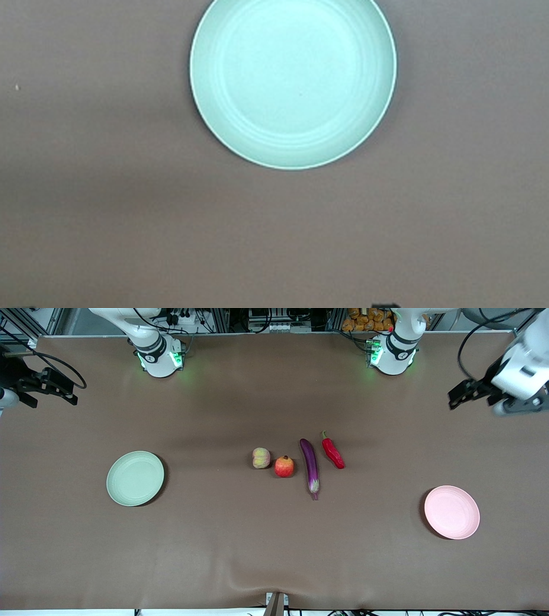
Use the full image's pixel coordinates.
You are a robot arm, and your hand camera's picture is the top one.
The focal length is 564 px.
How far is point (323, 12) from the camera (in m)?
0.61
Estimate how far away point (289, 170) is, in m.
0.65
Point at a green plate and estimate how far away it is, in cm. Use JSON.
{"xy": [292, 66], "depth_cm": 62.4}
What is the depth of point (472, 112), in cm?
63.2
